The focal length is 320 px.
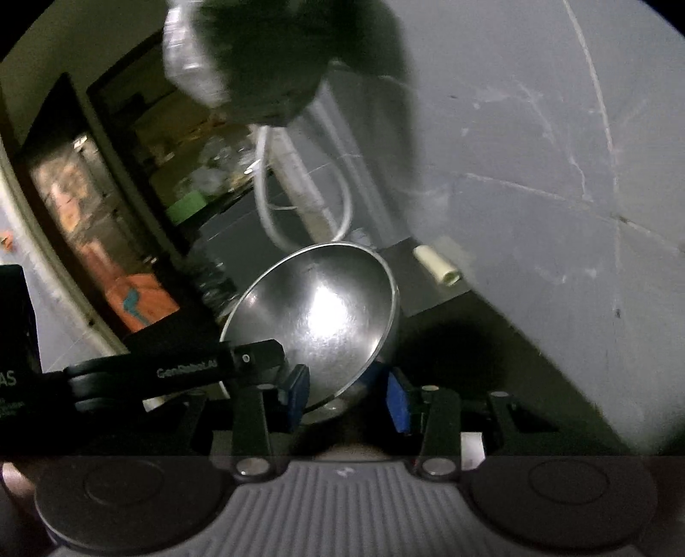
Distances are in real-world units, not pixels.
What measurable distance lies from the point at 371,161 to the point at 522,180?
340 mm

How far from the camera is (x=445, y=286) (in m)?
0.317

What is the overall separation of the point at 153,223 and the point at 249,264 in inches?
31.69

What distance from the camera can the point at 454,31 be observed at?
0.376ft

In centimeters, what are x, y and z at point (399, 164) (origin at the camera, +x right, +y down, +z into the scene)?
(6.1, -14.9, 33.9)

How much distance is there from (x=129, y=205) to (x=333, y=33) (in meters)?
1.455

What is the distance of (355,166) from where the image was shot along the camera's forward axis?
1.849 feet

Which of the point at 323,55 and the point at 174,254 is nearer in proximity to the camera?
the point at 323,55

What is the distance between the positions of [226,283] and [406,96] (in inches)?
60.22

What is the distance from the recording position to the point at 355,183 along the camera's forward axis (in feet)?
1.908

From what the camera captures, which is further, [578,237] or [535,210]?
[535,210]

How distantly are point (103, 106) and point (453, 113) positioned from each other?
2.093m

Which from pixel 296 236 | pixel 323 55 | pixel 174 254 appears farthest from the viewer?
pixel 174 254

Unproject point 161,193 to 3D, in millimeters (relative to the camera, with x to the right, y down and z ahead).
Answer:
(-1132, -623, 1641)

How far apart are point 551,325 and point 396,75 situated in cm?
22.3

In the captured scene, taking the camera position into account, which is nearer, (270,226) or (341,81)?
(341,81)

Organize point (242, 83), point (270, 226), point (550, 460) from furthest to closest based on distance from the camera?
point (270, 226), point (242, 83), point (550, 460)

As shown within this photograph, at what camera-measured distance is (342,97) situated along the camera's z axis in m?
0.382

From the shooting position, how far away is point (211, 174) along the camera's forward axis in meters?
1.631

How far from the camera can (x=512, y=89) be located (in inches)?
4.32

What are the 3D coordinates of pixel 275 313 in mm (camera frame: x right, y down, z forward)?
(-46, 12, 207)

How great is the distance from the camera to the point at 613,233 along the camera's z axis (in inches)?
3.85

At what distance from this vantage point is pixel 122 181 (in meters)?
1.226
